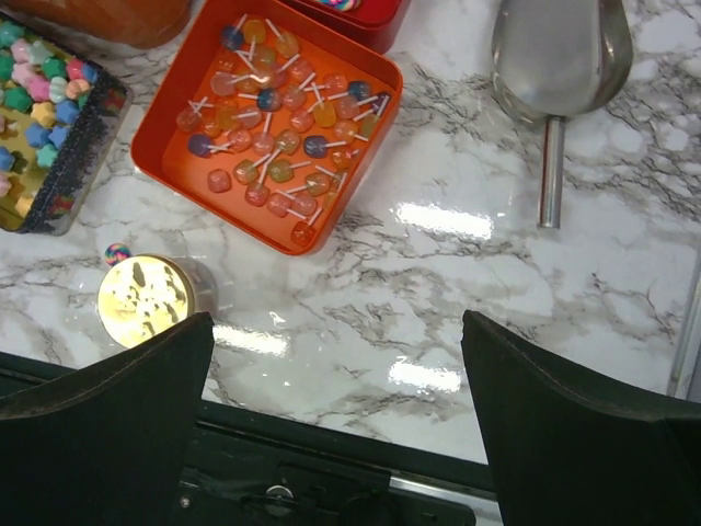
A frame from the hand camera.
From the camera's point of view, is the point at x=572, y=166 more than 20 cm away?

Yes

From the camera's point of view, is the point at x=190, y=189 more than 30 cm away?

Yes

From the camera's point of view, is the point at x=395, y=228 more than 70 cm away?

No

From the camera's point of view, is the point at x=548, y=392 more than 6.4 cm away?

Yes

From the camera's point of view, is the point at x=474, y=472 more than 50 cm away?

No

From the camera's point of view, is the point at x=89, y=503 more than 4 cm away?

Yes

